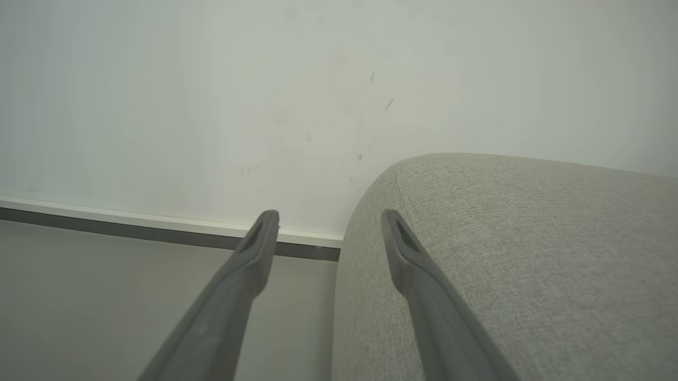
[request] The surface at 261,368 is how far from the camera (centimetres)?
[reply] 37.1 centimetres
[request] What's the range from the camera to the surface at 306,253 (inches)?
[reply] 21.0 inches
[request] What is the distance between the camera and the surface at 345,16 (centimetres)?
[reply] 31.9 centimetres
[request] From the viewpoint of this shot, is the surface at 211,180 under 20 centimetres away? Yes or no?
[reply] no
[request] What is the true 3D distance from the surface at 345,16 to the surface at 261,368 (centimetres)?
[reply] 49.8 centimetres
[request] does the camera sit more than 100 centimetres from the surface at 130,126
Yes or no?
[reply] no
